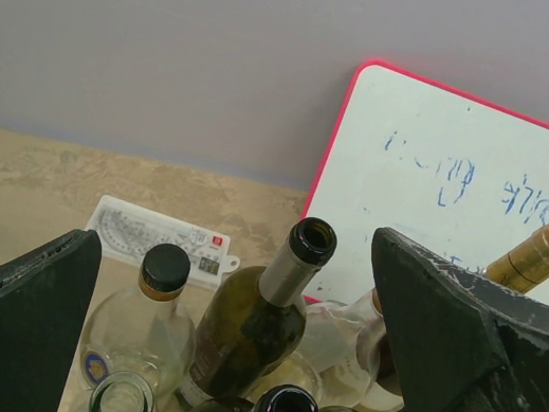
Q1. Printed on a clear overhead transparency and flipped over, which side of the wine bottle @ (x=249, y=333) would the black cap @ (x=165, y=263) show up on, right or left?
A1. right

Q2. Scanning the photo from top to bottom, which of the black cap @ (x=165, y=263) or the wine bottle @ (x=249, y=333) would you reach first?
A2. the black cap

